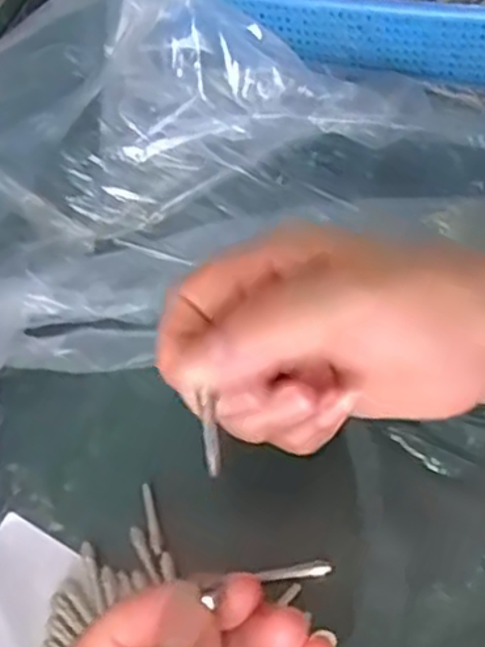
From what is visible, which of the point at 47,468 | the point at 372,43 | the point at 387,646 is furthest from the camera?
the point at 372,43

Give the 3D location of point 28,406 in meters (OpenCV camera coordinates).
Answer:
(-0.093, 0.035, 0.366)

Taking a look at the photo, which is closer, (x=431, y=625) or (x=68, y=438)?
(x=431, y=625)

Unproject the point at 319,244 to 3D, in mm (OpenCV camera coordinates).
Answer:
(25, -26, 264)

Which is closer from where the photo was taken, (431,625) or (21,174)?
(431,625)

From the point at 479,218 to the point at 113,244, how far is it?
6.72 inches

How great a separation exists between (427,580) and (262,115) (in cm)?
20.0

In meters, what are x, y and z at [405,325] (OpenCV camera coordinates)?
(0.051, 0.000, 0.251)

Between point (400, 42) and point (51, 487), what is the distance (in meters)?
0.271

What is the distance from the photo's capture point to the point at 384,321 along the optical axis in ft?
0.819

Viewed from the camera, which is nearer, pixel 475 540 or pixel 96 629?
pixel 96 629

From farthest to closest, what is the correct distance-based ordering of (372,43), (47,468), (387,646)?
(372,43) → (47,468) → (387,646)

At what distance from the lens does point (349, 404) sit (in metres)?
0.288

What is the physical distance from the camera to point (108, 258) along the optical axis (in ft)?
1.193

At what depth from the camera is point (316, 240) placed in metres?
0.266

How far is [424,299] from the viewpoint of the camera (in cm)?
25.0

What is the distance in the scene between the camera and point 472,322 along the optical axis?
0.839 ft

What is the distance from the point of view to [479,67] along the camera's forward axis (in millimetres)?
404

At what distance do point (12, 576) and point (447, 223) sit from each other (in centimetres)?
23.8

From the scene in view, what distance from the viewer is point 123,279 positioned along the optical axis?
1.198ft

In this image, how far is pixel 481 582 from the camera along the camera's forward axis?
0.292m

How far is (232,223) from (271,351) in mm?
127

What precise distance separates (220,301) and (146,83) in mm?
148
